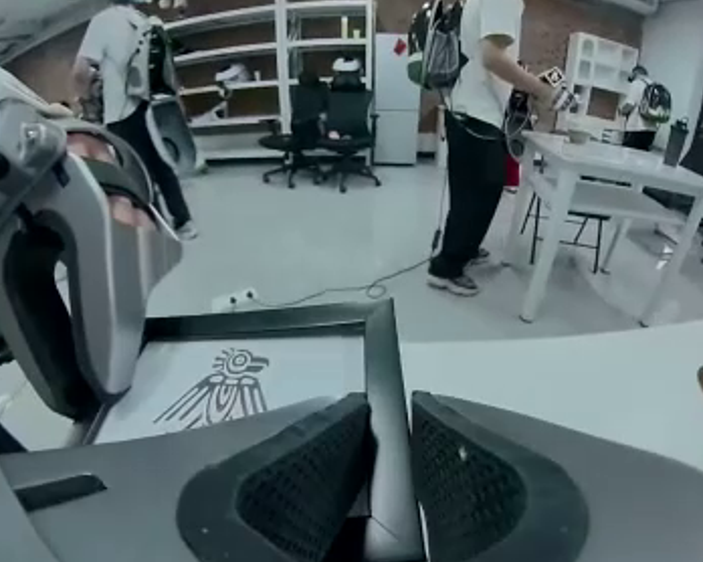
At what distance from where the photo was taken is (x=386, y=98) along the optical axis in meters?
3.182

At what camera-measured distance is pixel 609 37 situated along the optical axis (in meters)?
2.579

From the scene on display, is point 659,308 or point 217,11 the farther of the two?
point 217,11

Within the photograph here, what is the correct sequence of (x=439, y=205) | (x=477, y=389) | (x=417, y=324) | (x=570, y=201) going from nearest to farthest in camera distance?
(x=477, y=389)
(x=570, y=201)
(x=417, y=324)
(x=439, y=205)

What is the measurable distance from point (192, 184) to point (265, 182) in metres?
0.948

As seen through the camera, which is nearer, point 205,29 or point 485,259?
point 485,259

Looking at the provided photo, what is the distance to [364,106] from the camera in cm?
298.1

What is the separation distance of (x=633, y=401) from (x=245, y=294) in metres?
1.636

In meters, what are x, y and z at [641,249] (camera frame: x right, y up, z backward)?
(2.326, 0.197, -1.838)

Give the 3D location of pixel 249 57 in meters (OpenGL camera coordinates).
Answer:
(-1.448, 2.947, -3.425)

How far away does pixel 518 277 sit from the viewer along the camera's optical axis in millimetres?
1657

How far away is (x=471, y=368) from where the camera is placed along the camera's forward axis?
248 mm

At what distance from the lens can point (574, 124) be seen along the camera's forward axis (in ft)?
10.656

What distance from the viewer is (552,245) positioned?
44.17 inches

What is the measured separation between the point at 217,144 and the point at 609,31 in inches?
234.44

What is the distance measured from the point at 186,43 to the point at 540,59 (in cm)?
504.2

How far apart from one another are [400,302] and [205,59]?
4085mm

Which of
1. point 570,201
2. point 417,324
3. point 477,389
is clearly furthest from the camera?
point 417,324

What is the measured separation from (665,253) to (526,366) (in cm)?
287.1

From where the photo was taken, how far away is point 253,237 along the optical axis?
7.161ft

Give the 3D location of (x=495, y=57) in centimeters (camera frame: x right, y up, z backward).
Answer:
(49.9, 78.4, -83.7)

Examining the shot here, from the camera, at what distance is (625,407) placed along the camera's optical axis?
0.194 m

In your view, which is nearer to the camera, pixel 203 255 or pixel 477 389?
pixel 477 389
